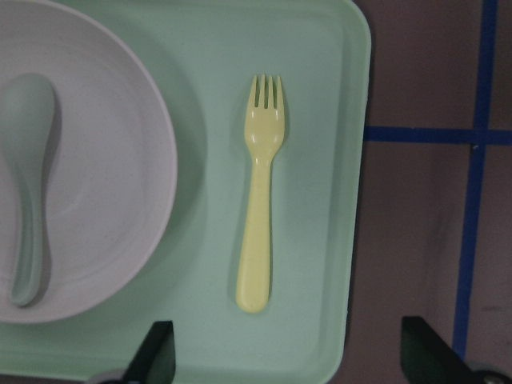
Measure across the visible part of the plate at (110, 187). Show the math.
Physical size: about 18.1 cm
Opposite edges: (88, 17), (88, 308)
Apparent size = 308 - 17 = 291 px
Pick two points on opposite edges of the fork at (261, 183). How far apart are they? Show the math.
Physical size: about 15.4 cm
Opposite edges: (255, 312), (267, 81)
Apparent size = sqrt((267 - 255)^2 + (312 - 81)^2) = 231 px
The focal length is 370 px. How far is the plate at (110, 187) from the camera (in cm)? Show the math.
Depth = focal length * physical size / apparent size = 370 * 18.1 / 291 = 23.0 cm
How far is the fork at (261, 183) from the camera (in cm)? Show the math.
Depth = focal length * physical size / apparent size = 370 * 15.4 / 231 = 24.7 cm
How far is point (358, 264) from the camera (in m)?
0.252
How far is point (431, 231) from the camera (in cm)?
25.0
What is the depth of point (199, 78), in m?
0.244
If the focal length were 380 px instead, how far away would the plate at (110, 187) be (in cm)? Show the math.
Depth = focal length * physical size / apparent size = 380 * 18.1 / 291 = 23.6 cm
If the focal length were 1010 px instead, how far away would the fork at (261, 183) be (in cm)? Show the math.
Depth = focal length * physical size / apparent size = 1010 * 15.4 / 231 = 67.3 cm
